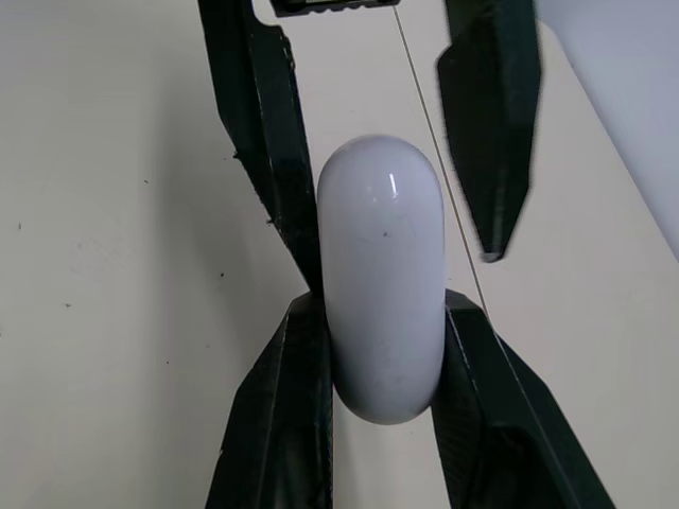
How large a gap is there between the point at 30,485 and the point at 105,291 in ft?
0.19

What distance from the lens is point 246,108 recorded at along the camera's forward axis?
0.08 meters

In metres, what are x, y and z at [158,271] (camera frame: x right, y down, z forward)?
(-0.067, 0.006, 0.152)

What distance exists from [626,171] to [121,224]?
24.33 inches

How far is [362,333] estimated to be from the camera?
6.8 cm

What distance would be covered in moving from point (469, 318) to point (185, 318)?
0.11 m

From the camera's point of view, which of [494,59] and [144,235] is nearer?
[494,59]

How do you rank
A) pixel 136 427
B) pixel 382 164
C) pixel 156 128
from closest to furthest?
1. pixel 382 164
2. pixel 136 427
3. pixel 156 128

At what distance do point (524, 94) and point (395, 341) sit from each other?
0.05 metres

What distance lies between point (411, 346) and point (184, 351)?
0.10 metres

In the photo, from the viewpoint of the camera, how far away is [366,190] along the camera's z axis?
6.5 cm

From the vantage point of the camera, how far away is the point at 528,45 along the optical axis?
3.10 inches

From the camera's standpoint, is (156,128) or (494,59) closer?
(494,59)

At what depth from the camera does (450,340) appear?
7.1 cm

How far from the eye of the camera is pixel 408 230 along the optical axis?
0.07m

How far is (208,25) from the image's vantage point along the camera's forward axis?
0.08 m

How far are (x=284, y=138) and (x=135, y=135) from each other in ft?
0.39

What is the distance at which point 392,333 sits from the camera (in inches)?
2.62

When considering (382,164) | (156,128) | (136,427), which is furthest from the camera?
(156,128)

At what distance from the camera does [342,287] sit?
0.225 feet

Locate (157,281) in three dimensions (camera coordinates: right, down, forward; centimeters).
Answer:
(-6.7, 0.9, 15.0)

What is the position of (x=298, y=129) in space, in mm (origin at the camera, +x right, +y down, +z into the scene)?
(-9, -25, 83)
